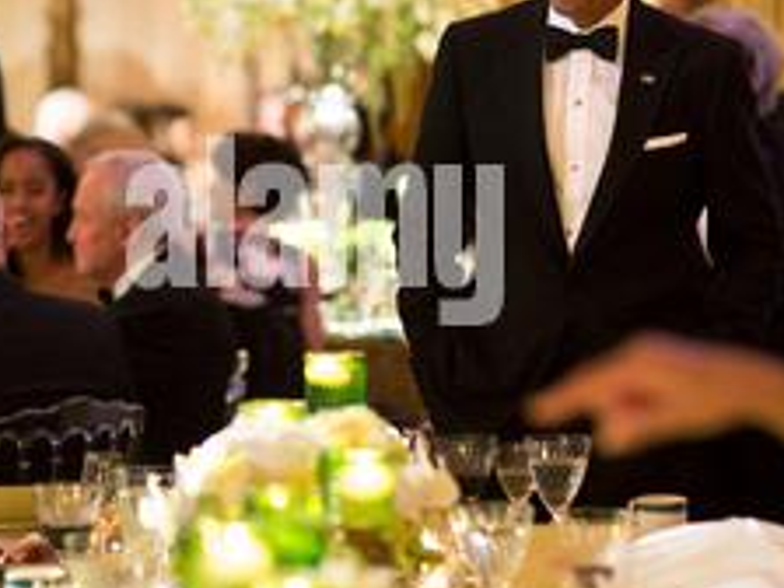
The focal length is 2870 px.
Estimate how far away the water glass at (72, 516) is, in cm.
382.0
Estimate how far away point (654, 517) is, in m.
4.078
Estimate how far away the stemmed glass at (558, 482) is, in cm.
412.9
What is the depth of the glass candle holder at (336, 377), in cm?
394.7
